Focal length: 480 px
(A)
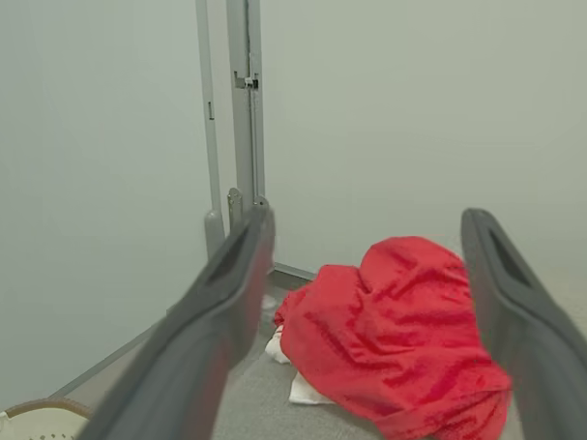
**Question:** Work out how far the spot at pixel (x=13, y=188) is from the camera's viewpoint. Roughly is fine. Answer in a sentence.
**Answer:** The camera is separated from the spot at pixel (x=13, y=188) by 0.63 meters.

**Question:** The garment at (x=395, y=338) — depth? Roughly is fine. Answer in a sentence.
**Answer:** From the lens, the garment at (x=395, y=338) is about 0.35 meters away.

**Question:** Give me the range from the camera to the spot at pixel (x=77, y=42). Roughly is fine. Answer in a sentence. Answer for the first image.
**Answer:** The camera sees the spot at pixel (x=77, y=42) at a depth of 0.65 meters.

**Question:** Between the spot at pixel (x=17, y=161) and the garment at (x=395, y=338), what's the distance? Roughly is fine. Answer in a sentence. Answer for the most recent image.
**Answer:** The spot at pixel (x=17, y=161) and the garment at (x=395, y=338) sit about 0.53 meters from each other.

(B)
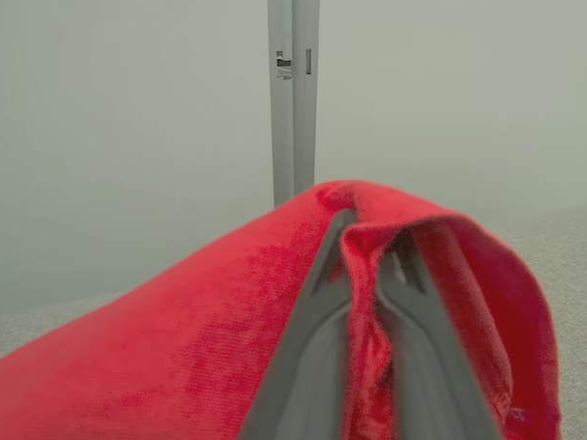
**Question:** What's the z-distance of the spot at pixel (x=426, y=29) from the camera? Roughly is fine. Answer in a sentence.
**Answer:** The depth of the spot at pixel (x=426, y=29) is 0.66 meters.

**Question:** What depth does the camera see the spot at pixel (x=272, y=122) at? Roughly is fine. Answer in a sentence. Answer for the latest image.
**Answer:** Measured from the camera, the spot at pixel (x=272, y=122) is 0.66 meters away.

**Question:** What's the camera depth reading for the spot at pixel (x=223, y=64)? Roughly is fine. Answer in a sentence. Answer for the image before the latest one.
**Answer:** In camera coordinates, the spot at pixel (x=223, y=64) has a depth of 0.89 meters.

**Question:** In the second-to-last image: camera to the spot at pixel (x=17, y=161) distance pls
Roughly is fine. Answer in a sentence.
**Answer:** The scene depth at the spot at pixel (x=17, y=161) is 0.63 meters.

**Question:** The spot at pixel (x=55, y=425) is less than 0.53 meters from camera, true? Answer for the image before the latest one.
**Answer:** No

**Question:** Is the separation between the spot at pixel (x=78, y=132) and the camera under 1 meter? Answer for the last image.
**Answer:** Yes

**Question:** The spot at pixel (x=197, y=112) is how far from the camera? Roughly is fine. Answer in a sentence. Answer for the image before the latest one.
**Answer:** The image puts the spot at pixel (x=197, y=112) at a depth of 0.87 meters.

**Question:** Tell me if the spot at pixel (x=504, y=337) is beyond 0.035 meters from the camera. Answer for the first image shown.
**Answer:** Yes

